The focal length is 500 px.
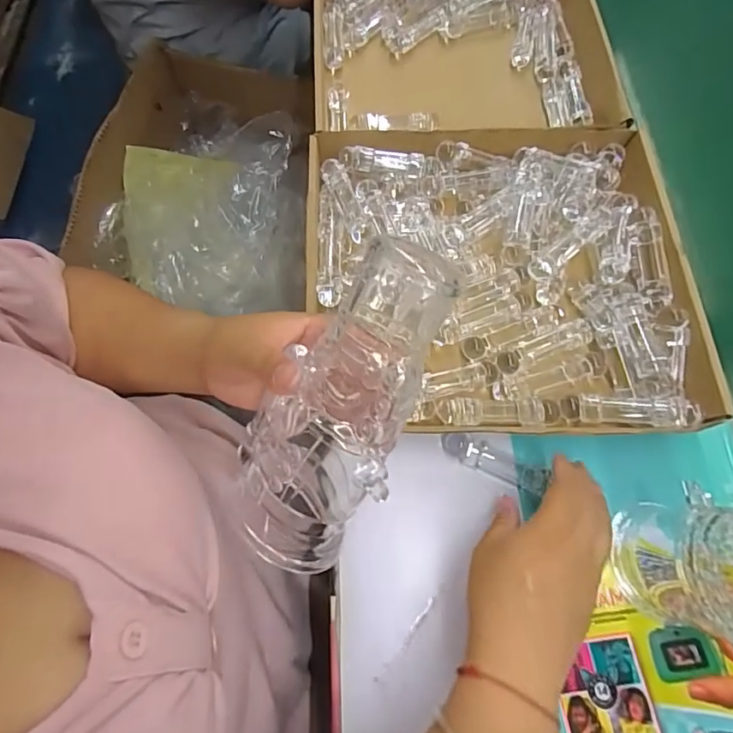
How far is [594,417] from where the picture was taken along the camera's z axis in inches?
16.75

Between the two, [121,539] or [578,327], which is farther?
[578,327]

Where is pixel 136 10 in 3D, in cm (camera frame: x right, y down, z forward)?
(-33.4, -51.8, 62.3)

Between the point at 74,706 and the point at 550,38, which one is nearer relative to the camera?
the point at 74,706

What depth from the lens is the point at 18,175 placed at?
117.2 centimetres

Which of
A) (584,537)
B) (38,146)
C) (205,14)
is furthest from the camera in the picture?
(38,146)

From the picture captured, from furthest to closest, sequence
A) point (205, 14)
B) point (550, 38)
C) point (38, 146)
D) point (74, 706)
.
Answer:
1. point (38, 146)
2. point (205, 14)
3. point (550, 38)
4. point (74, 706)

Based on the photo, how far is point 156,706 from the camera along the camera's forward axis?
10.04 inches

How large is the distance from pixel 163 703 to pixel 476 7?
68.3 centimetres

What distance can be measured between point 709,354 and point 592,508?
16.0 centimetres

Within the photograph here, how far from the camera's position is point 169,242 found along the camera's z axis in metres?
0.679

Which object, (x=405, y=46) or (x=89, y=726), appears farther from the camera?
(x=405, y=46)

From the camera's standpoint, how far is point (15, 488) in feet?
0.760

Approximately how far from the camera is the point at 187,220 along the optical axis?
71.8cm

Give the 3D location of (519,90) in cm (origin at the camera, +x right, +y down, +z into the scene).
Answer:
(17.4, -32.1, 54.7)

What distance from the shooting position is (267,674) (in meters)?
0.431

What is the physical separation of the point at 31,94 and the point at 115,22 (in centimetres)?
114.0

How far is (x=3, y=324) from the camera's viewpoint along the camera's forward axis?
26.4 centimetres

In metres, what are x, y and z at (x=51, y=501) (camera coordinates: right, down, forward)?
(-0.155, 0.063, 0.244)

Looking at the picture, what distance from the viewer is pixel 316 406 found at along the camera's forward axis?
25.8 centimetres

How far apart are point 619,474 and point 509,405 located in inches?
4.25

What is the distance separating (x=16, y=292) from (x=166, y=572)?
0.178 meters

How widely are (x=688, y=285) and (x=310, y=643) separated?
45.1 centimetres
